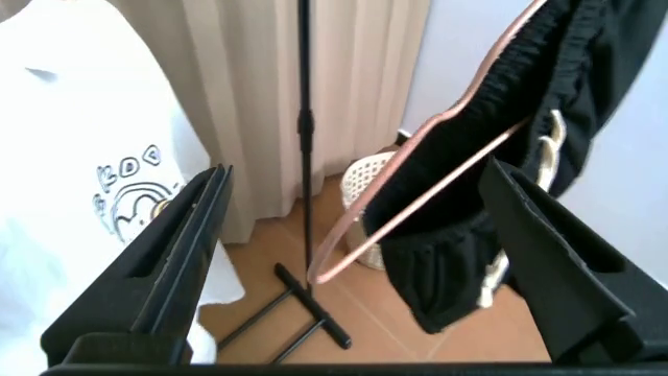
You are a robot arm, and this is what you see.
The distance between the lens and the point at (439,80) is 155 cm.
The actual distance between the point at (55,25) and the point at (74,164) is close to 15 cm.
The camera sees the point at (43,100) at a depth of 35 cm.
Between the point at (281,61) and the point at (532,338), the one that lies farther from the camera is the point at (532,338).
